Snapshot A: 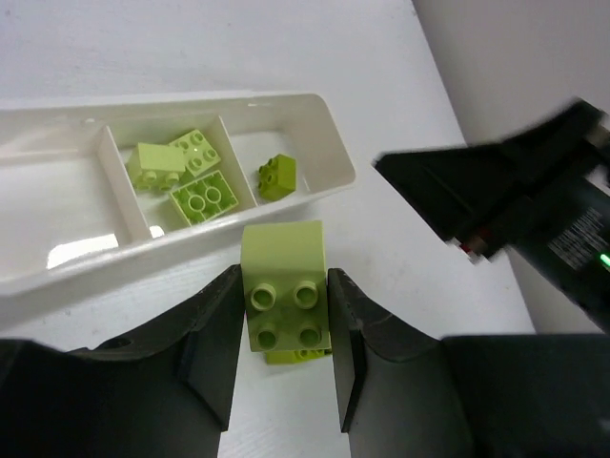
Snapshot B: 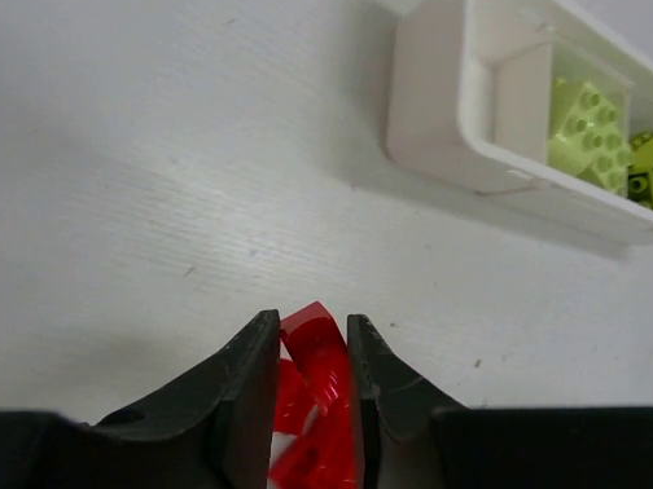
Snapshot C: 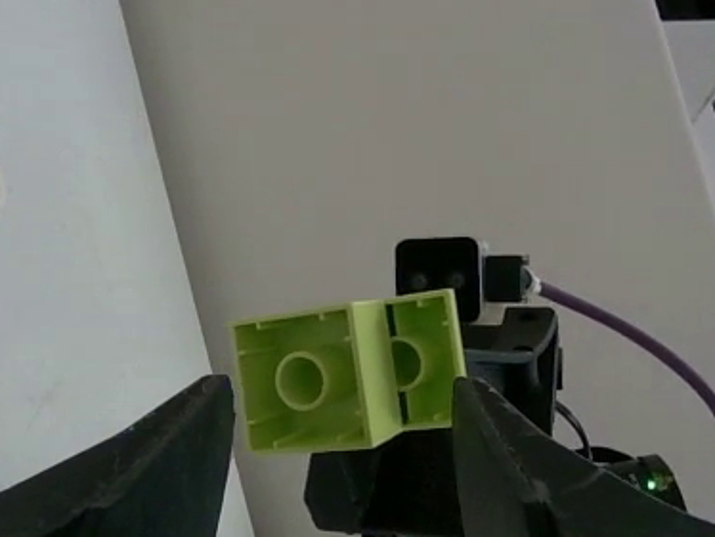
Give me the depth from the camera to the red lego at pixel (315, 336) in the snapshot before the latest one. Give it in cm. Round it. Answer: 16 cm
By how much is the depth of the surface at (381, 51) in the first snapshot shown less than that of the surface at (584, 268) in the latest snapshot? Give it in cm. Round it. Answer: 20 cm
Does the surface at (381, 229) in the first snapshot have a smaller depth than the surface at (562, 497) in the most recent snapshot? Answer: no
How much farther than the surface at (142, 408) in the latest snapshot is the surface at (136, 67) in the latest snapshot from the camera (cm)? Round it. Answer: 25 cm
